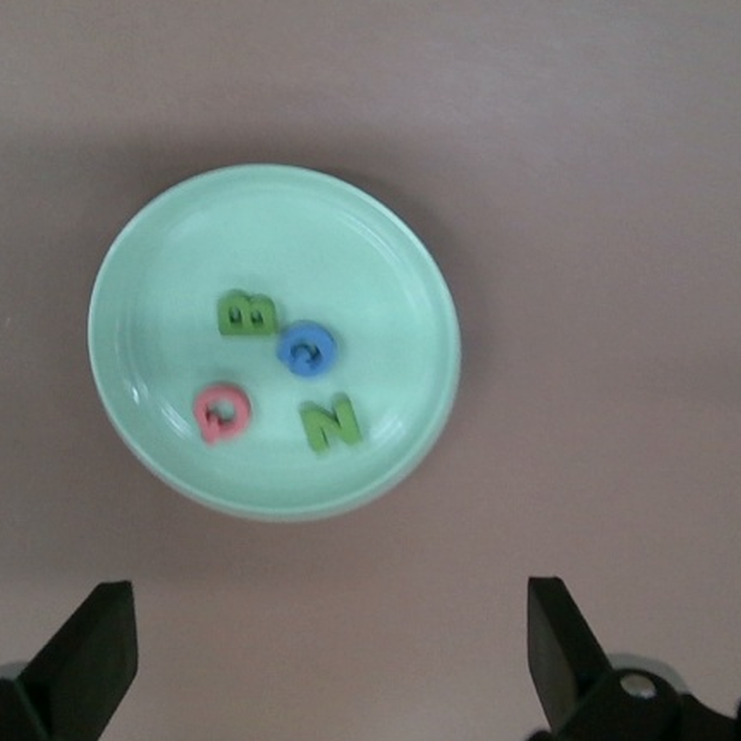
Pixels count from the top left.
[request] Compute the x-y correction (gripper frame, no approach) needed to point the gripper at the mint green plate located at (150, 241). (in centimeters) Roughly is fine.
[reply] 10 cm left, 9 cm up
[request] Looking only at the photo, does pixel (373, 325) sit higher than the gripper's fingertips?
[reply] yes
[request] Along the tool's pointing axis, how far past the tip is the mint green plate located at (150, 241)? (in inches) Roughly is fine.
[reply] 8 in
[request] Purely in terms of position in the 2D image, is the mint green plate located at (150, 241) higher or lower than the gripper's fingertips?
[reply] higher
